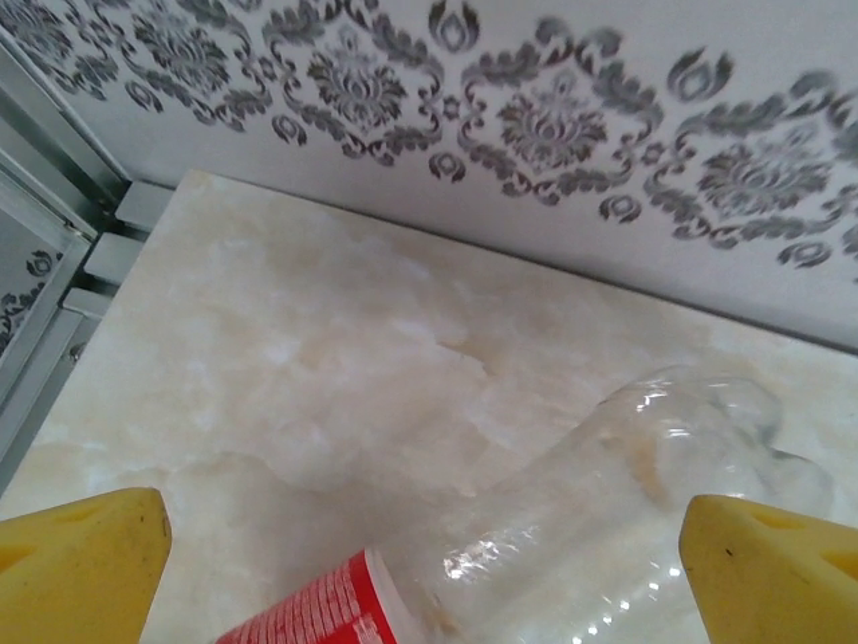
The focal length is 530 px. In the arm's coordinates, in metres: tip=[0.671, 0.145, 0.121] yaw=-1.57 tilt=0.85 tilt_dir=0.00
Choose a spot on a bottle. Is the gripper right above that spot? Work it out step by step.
Bottle: pixel (565, 553)
Where the gripper would land: (421, 533)
Offset right in the picture ≈ 0.049 m
Offset up in the picture ≈ -0.006 m
Picture right, in the arm's axes = (cos(yaw), sin(yaw)) = (cos(-1.57), sin(-1.57)) = (0.001, -1.000)
Picture up, in the arm's axes = (-sin(yaw), cos(yaw)) = (1.000, 0.001)
Move = offset right * picture right + offset up * picture up = 0.049 * (0.001, -1.000) + (-0.006) * (1.000, 0.001) = (-0.006, -0.049) m
Goal = tip + move = (0.671, 0.145) + (-0.006, -0.049) = (0.665, 0.096) m
Length of the move = sqrt((-0.006)^2 + (-0.049)^2) = 0.049 m
Lined up (within 0.02 m)? 0.049 >= 0.02, so no
